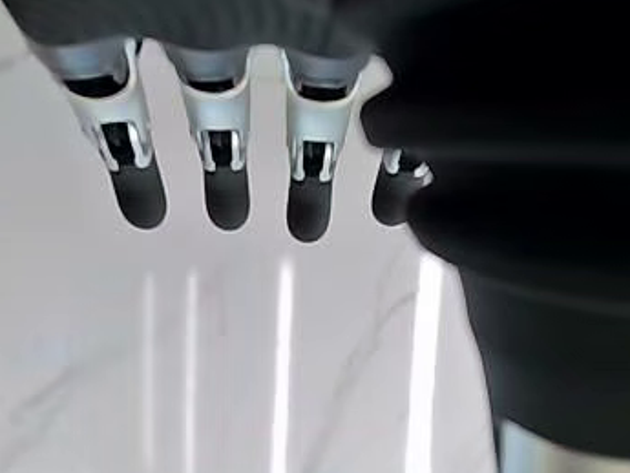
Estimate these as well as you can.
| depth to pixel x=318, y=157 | 158 millimeters |
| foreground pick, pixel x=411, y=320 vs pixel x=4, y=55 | pixel x=4, y=55 |
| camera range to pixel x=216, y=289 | 971 millimeters |
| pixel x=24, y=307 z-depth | 826 millimeters |
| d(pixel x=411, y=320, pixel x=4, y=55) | 827 millimeters |
